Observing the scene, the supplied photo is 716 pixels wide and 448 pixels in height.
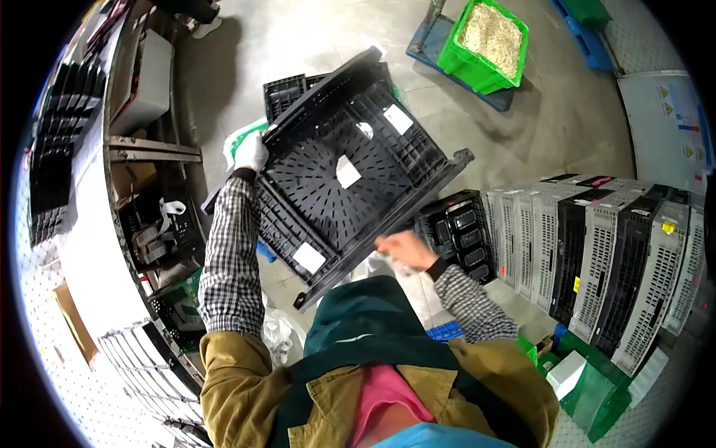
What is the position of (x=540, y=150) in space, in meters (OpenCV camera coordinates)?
(1.328, -0.601, 1.367)

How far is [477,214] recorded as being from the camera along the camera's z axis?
1.23 metres

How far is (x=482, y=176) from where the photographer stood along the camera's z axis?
4.519ft

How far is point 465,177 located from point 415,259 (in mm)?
1123

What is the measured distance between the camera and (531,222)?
0.95 m

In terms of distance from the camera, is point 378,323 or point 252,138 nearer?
point 252,138

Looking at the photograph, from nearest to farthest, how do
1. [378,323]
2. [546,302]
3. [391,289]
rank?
[378,323] < [391,289] < [546,302]

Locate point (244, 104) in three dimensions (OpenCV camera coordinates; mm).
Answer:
(-699, -684, 1017)

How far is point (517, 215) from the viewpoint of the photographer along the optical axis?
1.05m

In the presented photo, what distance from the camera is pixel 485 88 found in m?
0.99

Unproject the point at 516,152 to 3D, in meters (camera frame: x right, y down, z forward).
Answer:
(1.047, -0.533, 1.350)

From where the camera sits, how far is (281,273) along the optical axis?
1.32m

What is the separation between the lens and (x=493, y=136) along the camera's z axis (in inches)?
52.93

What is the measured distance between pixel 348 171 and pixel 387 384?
0.54 metres

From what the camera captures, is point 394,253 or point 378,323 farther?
point 378,323

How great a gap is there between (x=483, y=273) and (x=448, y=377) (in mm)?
1356

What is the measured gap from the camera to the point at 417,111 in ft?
3.89

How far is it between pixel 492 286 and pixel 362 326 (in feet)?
5.02

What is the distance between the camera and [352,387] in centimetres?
20.2

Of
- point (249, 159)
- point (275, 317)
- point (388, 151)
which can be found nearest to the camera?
point (249, 159)

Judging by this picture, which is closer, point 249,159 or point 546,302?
point 249,159

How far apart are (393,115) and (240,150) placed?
0.42 m

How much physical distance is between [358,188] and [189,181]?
103.8 cm
